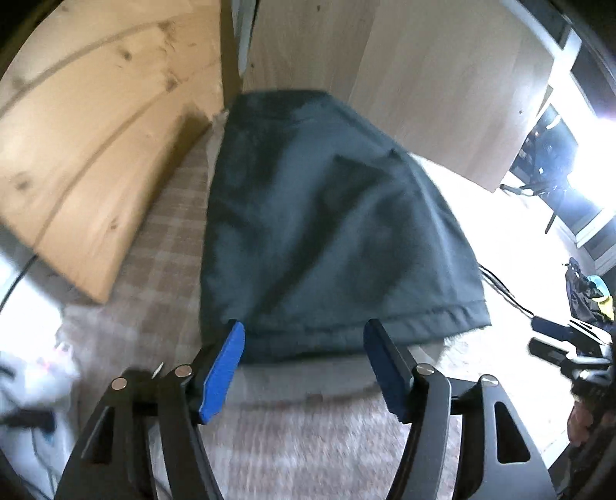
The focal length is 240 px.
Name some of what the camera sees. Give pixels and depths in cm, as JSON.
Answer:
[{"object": "plaid bed cover", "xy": [166, 245], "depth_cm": 18.7}]

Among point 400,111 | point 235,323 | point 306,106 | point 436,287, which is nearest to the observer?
point 235,323

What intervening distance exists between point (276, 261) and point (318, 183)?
8.2 cm

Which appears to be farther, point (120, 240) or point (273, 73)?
point (273, 73)

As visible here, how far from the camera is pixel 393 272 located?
15.2cm

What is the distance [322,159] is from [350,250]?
9.6cm

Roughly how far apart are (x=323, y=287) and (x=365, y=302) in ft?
0.09

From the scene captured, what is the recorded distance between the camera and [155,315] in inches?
6.18

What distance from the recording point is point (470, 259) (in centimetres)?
17.7

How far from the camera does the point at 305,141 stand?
20.2 centimetres

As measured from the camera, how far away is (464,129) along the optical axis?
30.4cm

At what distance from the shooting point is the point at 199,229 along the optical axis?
0.20m

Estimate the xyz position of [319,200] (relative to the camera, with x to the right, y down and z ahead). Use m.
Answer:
(0.011, -0.046, 0.183)

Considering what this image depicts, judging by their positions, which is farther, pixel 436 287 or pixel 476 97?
pixel 476 97

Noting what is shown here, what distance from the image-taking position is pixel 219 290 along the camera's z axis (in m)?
0.14

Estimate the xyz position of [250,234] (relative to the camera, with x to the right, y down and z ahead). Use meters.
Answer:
(-0.038, -0.016, 0.158)

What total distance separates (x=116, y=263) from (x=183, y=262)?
0.07 meters

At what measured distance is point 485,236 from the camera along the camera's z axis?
29.4 centimetres
